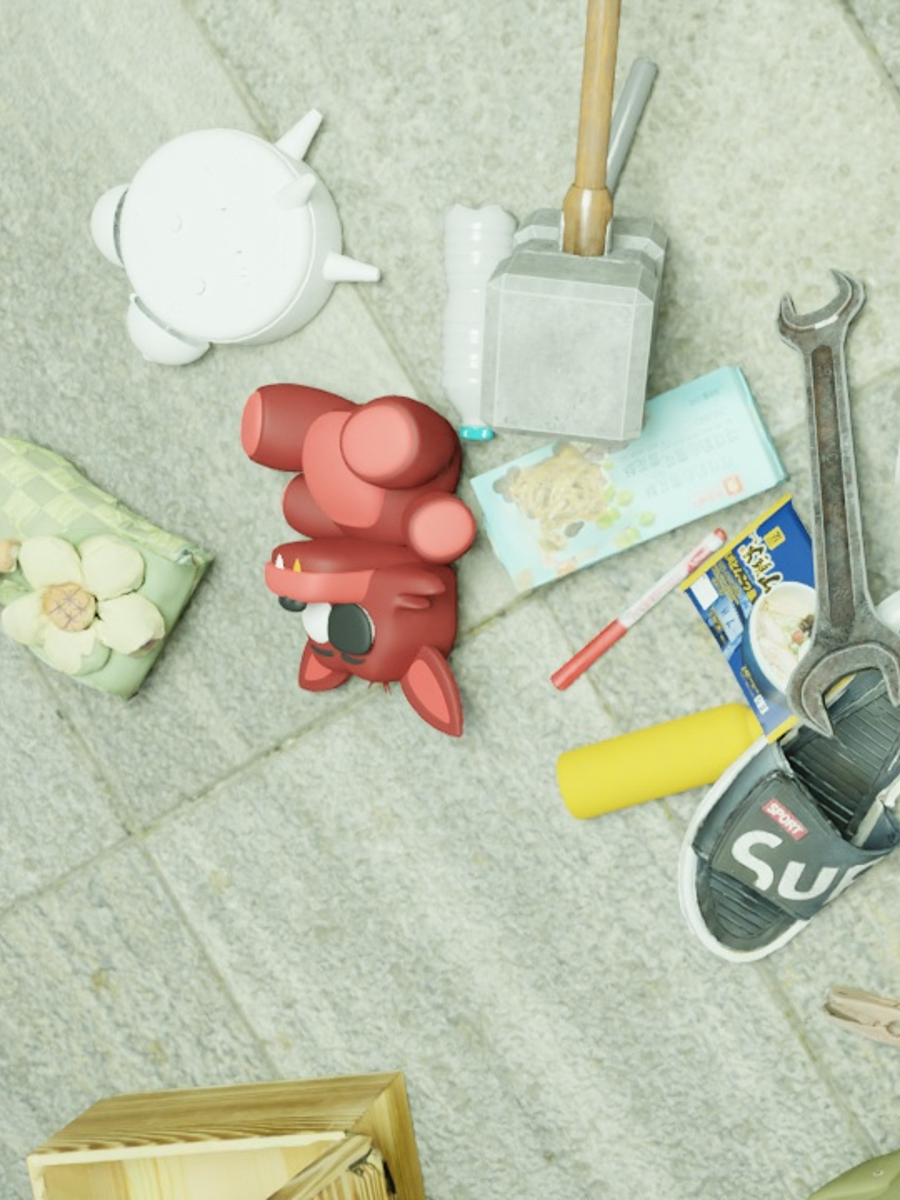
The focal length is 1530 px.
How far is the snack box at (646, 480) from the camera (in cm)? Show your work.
Edges: (487, 538), (762, 418)
Actual size across the line of sight ≈ 17.7 cm
Apparent size = √((762 - 487)² + (538 - 418)²) = 300 px
Depth = focal length · actual size / apparent size = 1530 · 17.7 / 300 = 90.3 cm
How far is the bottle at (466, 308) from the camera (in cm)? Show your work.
Edges: (481, 206), (477, 440)
Actual size across the line of sight ≈ 14.0 cm
Apparent size = √((481 - 477)² + (440 - 206)²) = 234 px
Depth = focal length · actual size / apparent size = 1530 · 14.0 / 234 = 91.5 cm
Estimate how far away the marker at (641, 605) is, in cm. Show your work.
Edges: (553, 687), (725, 532)
Actual size across the line of sight ≈ 14.1 cm
Apparent size = √((725 - 553)² + (687 - 532)²) = 232 px
Depth = focal length · actual size / apparent size = 1530 · 14.1 / 232 = 93.0 cm
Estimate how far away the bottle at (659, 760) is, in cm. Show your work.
Edges: (560, 792), (761, 730)
Actual size across the line of sight ≈ 12.7 cm
Apparent size = √((761 - 560)² + (792 - 730)²) = 210 px
Depth = focal length · actual size / apparent size = 1530 · 12.7 / 210 = 92.5 cm
